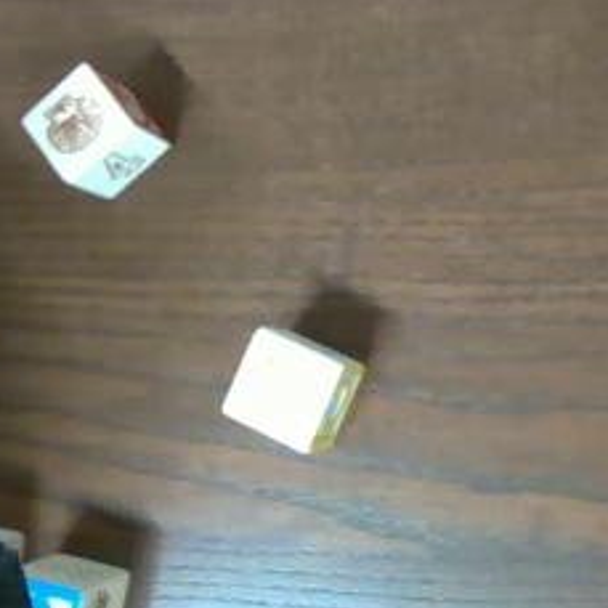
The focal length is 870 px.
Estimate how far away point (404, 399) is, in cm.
28.7
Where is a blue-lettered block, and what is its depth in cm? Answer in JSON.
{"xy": [80, 588], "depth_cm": 26.9}
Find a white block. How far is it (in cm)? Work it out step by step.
Location: (91, 128)
Edges: (53, 87), (134, 179)
Size in pixels = √((134 - 53)² + (179 - 87)²) = 123 px
Real size ≈ 3.9 cm
Depth = focal length · real size / size in pixels = 870 · 3.9 / 123 = 27.6 cm
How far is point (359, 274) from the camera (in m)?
0.294
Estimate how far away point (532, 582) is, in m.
0.274
